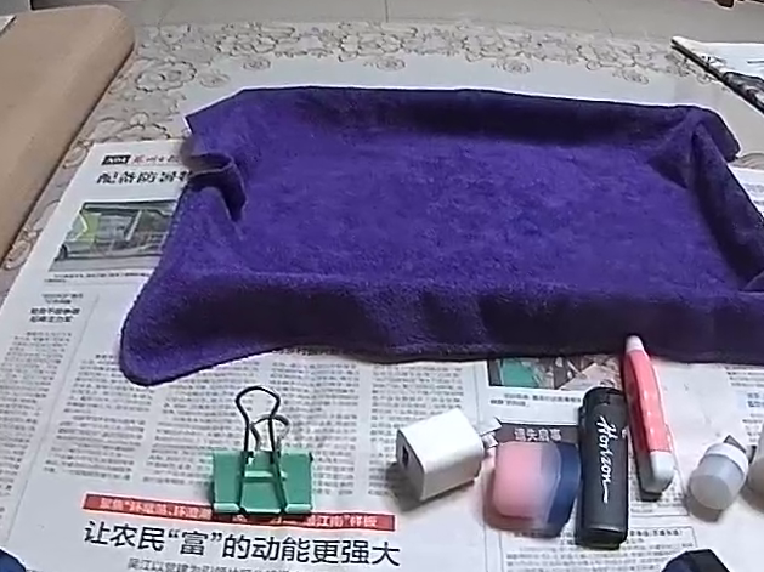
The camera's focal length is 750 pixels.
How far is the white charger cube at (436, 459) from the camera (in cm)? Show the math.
True size ≈ 3.2 cm
Edge pixels: (419, 421), (450, 491)
Apparent size = √((450 - 419)² + (491 - 421)²) = 77 px
Distance = focal length × true size / apparent size = 750 × 3.2 / 77 = 31.2 cm
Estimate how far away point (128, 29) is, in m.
0.640
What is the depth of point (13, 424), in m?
0.339
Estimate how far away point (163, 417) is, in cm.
34.4
